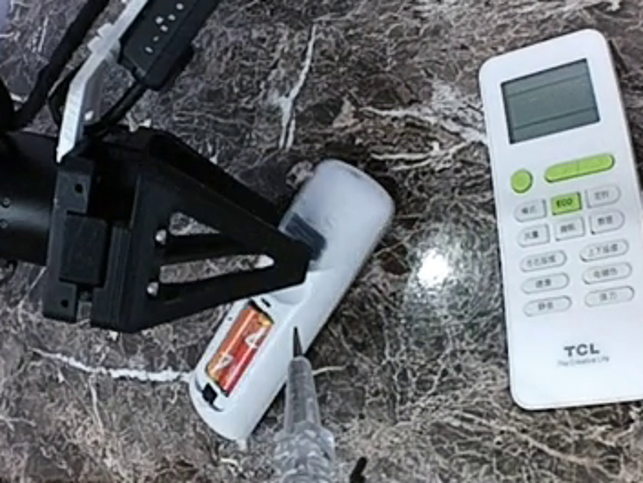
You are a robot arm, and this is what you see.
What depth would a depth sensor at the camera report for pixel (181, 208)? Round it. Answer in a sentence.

It's 23 cm away.

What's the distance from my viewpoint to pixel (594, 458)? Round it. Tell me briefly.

About 20 cm from the camera.

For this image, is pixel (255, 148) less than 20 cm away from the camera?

no

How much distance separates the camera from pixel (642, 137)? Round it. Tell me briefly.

Maybe 21 cm.

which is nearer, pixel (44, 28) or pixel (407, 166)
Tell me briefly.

Pixel (407, 166).

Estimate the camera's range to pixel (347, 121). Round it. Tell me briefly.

Around 30 cm.

